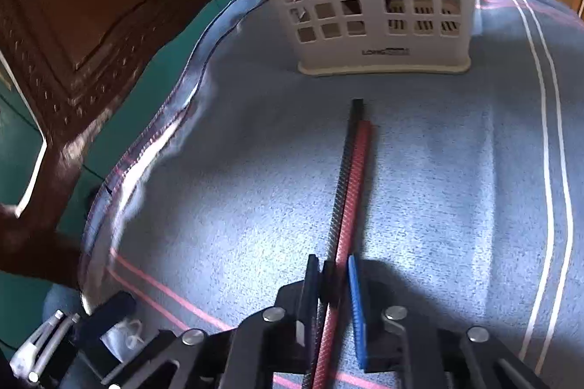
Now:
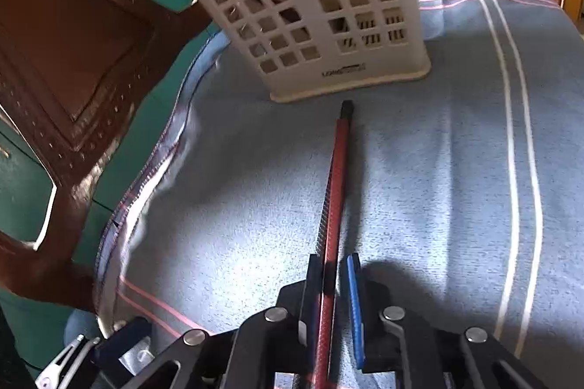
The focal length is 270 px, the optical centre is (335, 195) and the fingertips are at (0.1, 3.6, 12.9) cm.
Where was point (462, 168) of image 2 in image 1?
[502, 168]
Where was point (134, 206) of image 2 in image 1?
[132, 171]
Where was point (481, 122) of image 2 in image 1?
[520, 126]
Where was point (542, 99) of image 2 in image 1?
[573, 114]
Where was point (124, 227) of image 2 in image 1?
[119, 195]
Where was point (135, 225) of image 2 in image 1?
[131, 193]
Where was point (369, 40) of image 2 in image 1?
[420, 26]
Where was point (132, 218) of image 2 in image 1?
[128, 185]
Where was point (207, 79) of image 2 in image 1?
[225, 42]
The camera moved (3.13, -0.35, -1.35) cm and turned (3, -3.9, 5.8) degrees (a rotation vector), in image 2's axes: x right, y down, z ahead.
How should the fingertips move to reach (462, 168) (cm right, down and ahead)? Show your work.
Same point in image 1: (502, 168)
Lens distortion: too large to triangulate
Estimated depth ≈ 13.8 cm
Right of the camera ≈ 7.1 cm
Down from the camera ≈ -1.5 cm
From the fingertips = (right, down, depth) − fingertips = (7.1, -1.5, 13.8) − (0.1, 3.6, 12.9) = (7.0, -5.1, 0.9) cm
Between the fingers? no
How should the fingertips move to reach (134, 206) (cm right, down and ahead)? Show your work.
Same point in image 1: (132, 171)
Lens distortion: too large to triangulate
Estimated depth ≈ 20.5 cm
Right of the camera ≈ -19.2 cm
Down from the camera ≈ 1.0 cm
From the fingertips = (right, down, depth) − fingertips = (-19.2, 1.0, 20.5) − (0.1, 3.6, 12.9) = (-19.3, -2.6, 7.6) cm
Between the fingers? no
